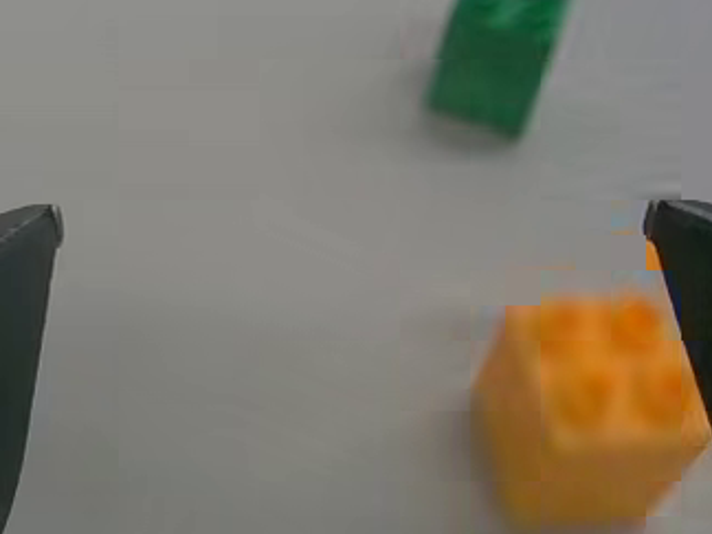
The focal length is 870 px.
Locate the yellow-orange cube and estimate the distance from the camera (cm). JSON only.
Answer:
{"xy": [592, 407], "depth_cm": 15.5}

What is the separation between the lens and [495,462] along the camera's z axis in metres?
0.175

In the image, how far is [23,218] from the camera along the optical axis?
9.0cm

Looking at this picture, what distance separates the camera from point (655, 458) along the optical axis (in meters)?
0.155

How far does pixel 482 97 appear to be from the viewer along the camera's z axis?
0.817 ft

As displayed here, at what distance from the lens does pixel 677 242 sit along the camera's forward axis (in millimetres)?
100

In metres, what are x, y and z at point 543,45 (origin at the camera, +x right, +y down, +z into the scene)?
(0.050, -0.059, 0.232)

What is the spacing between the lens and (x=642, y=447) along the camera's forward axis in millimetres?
152

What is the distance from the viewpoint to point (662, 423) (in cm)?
15.2

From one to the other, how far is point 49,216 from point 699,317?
0.071 meters

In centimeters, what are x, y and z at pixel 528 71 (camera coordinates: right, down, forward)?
(4.7, -5.4, 23.9)

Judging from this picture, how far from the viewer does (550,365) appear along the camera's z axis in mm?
160
